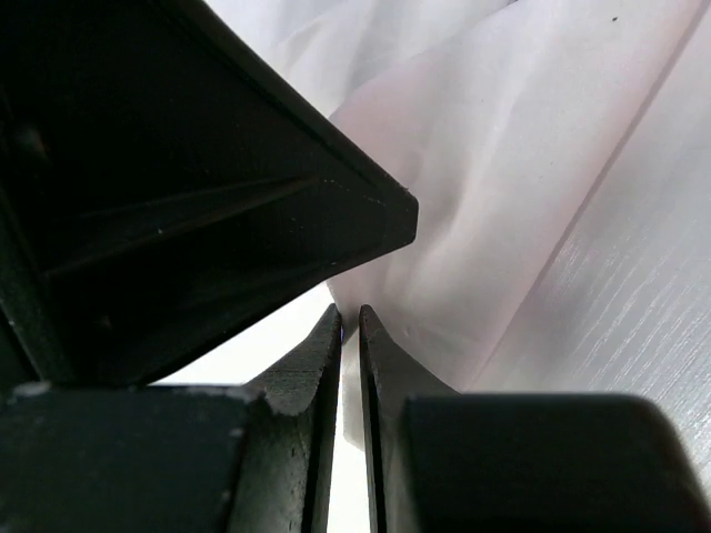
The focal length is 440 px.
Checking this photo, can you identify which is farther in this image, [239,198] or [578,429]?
[239,198]

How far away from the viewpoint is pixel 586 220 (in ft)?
0.411

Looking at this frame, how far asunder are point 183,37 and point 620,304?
0.123 meters

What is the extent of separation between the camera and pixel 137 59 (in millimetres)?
63

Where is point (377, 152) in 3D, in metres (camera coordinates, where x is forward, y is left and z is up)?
(0.163, -0.007, 0.042)

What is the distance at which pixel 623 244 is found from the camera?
0.121 m

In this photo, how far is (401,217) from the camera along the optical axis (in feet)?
0.349

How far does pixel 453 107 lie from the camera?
146 millimetres

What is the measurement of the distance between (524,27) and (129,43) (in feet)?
0.387

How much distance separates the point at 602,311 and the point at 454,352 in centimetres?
4.7

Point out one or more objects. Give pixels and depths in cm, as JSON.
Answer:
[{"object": "napkin", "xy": [500, 222], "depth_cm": 13.7}]

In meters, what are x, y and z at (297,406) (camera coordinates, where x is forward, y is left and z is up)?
(0.069, 0.009, -0.022)

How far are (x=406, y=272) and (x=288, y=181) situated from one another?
81 mm

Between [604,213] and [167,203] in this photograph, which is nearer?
[167,203]

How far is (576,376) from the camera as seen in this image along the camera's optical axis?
12.8 centimetres

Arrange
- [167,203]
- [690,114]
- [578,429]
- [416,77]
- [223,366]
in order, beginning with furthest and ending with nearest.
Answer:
[223,366], [416,77], [690,114], [167,203], [578,429]

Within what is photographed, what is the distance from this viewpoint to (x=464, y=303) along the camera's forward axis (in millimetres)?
144

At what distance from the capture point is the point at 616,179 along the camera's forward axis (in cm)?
12.1
